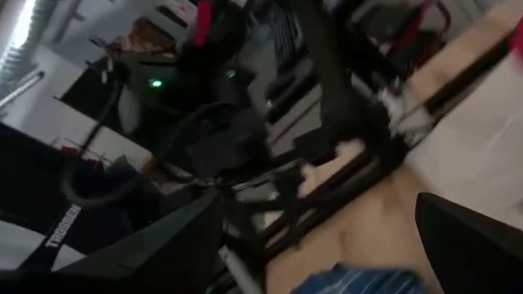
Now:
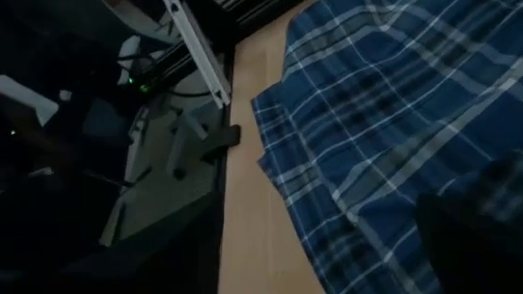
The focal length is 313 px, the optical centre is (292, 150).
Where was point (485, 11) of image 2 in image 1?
out of view
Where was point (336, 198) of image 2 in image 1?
out of view
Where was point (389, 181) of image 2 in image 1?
out of view
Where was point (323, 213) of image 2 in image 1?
out of view
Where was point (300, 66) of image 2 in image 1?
out of view
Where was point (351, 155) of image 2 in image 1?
out of view
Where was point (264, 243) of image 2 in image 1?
out of view
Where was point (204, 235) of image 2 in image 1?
on the gripper
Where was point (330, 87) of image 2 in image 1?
out of view
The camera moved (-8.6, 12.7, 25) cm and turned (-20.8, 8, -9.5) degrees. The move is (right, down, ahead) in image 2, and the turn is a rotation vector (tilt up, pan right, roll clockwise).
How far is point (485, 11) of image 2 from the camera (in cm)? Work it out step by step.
Same point in image 1: out of view, so can't triangulate
Depth ≈ 17.1 cm
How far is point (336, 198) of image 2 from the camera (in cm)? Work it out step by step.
Same point in image 1: out of view, so can't triangulate
Depth ≈ 16.8 cm
